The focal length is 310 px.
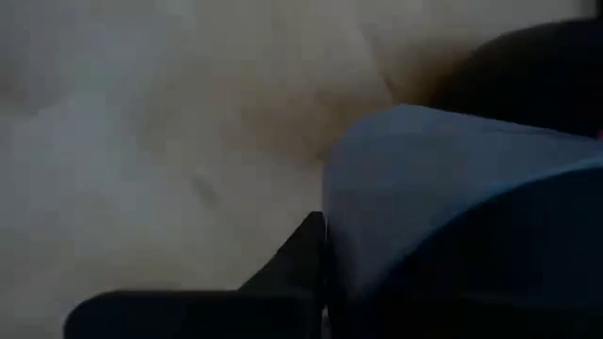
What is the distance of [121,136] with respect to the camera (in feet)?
0.569

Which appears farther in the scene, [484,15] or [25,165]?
[484,15]

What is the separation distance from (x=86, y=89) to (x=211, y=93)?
0.212 ft

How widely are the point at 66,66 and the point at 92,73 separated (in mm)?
12

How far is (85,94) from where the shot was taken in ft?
0.533

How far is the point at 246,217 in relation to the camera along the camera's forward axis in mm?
212

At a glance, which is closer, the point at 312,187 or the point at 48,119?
the point at 48,119

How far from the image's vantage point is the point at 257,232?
0.713 feet

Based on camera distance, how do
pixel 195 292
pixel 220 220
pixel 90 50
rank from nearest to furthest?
pixel 195 292 → pixel 90 50 → pixel 220 220

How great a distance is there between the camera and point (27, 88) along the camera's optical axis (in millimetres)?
154

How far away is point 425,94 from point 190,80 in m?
0.166

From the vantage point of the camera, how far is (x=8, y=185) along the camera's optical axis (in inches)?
6.43

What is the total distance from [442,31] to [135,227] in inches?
9.79

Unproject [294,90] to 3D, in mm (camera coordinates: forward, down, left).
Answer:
(198, -51, 5)

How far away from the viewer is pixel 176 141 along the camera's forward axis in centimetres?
18.4

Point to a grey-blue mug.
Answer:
(433, 197)

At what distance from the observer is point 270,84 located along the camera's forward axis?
192 mm

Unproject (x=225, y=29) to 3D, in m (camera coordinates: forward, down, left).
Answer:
(0.175, -0.081, 0.044)
